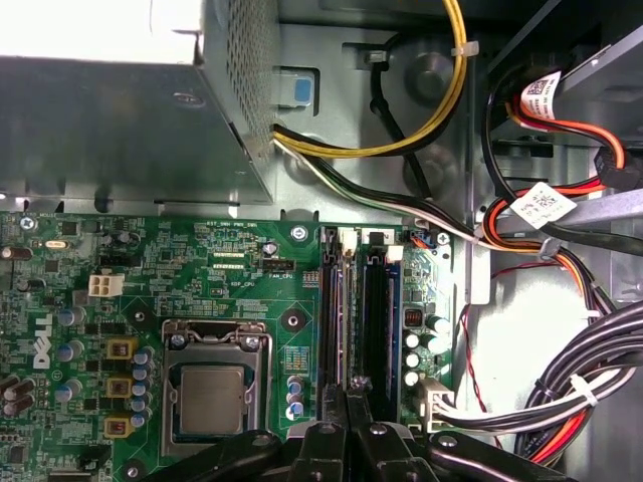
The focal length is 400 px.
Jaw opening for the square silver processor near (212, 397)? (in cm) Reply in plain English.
The square silver processor near (212, 397) is approximately 3.1 cm in width.
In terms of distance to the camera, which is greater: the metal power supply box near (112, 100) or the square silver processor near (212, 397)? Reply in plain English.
Looking at the metal power supply box near (112, 100) and the square silver processor near (212, 397), the one further back is the square silver processor.
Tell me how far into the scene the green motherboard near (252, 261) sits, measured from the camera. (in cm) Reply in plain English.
In this image, the depth of the green motherboard near (252, 261) is roughly 19.8 cm.
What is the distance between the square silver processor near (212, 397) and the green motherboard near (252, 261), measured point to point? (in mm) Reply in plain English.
distance from the square silver processor near (212, 397) to the green motherboard near (252, 261) is roughly 67 mm
